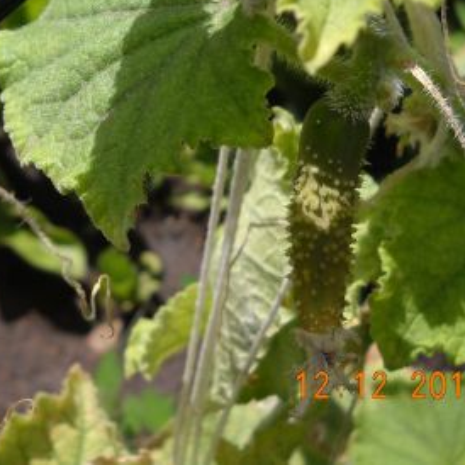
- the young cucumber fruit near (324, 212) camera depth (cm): 40.9
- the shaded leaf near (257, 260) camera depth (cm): 54.5
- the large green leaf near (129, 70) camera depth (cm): 42.8
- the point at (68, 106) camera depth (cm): 43.1
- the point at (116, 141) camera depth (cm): 41.9
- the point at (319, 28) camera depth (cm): 34.6
